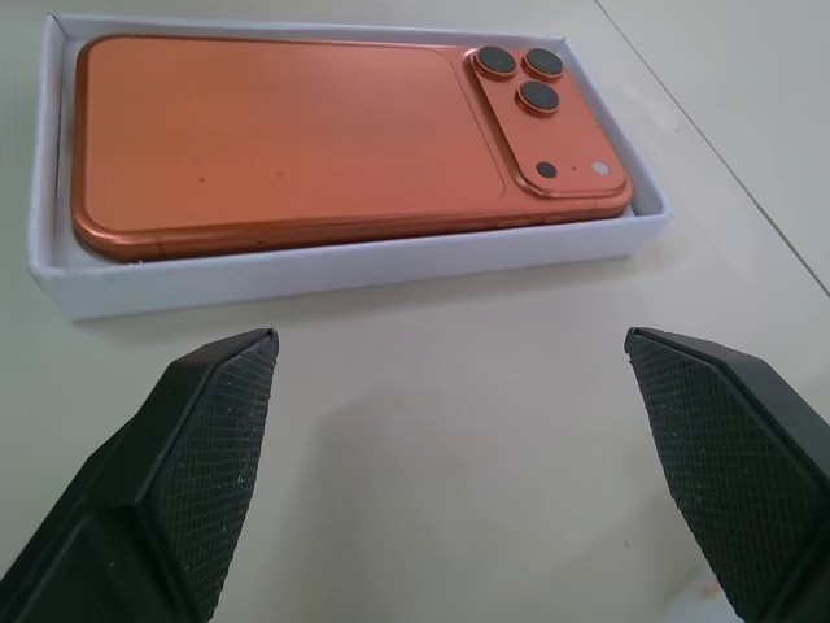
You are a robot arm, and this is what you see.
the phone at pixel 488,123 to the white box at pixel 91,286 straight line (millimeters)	130
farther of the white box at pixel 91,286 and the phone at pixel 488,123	phone
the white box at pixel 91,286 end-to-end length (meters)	0.185
